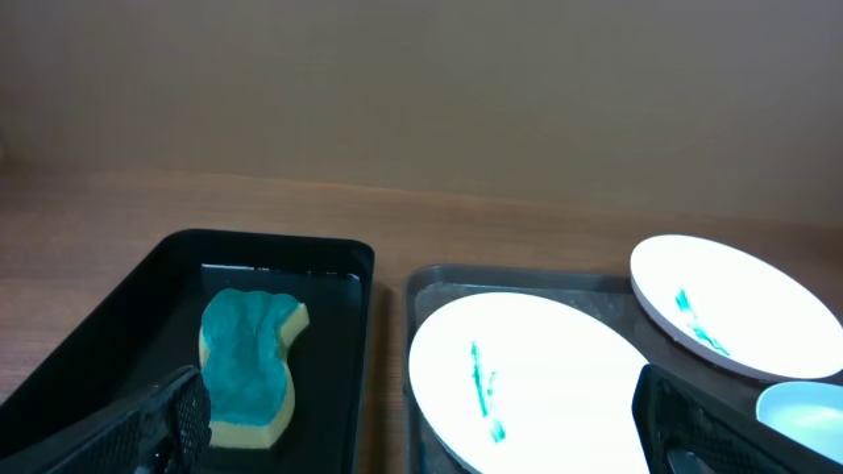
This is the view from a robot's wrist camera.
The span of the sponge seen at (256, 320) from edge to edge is 0.059 metres.
